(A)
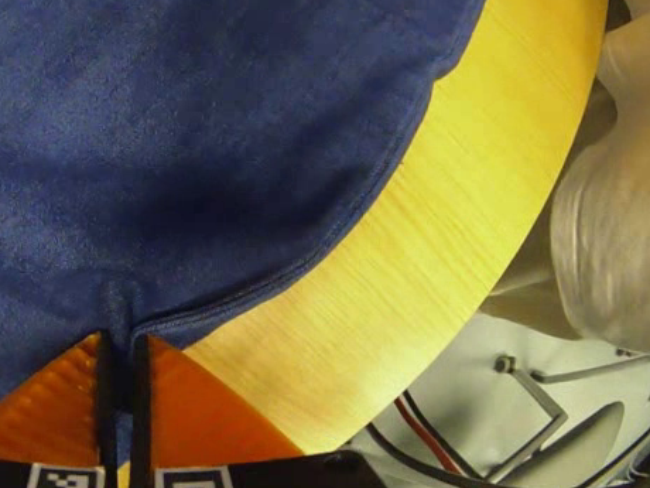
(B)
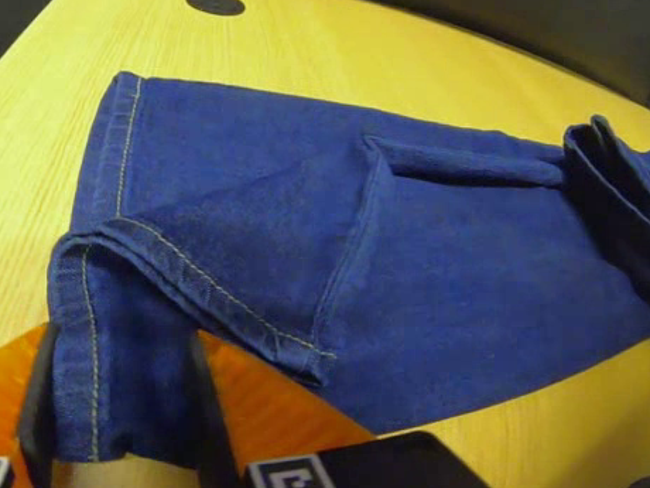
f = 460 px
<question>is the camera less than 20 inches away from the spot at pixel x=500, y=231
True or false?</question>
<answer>True</answer>
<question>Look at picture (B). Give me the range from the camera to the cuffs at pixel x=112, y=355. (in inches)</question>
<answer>4.8 inches</answer>
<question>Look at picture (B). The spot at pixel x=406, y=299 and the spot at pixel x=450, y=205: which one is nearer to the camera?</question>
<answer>The spot at pixel x=406, y=299</answer>
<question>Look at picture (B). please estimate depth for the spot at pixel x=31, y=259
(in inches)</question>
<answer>5.8 inches</answer>
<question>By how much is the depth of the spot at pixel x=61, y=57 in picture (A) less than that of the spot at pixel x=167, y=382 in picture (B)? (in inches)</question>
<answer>1.0 inches</answer>
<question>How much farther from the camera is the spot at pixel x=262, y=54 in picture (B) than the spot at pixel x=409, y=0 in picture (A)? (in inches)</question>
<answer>6.1 inches</answer>
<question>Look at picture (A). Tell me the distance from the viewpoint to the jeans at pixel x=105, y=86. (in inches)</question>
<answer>4.5 inches</answer>
